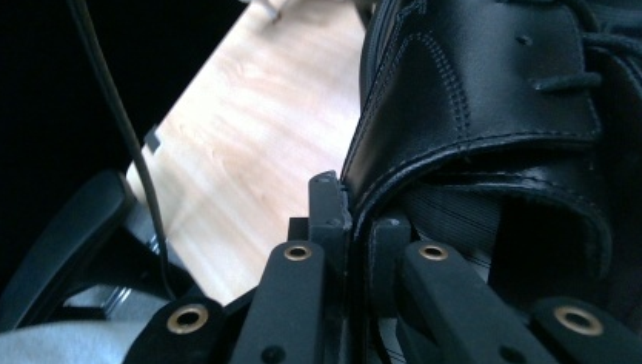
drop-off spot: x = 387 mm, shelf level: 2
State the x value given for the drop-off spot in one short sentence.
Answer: The drop-off spot's x value is 387 mm.
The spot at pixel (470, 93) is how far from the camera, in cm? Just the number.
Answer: 8.4
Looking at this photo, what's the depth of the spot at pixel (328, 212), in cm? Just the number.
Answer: 8.7
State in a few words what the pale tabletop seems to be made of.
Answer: Wood or wood-look laminate
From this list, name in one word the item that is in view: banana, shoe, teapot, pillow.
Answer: Shoe
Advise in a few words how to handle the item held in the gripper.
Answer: Grip gently to avoid scuffing
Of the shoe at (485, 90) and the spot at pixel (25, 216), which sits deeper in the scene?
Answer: spot at pixel (25, 216)
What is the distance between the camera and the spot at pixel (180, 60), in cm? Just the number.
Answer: 59.1
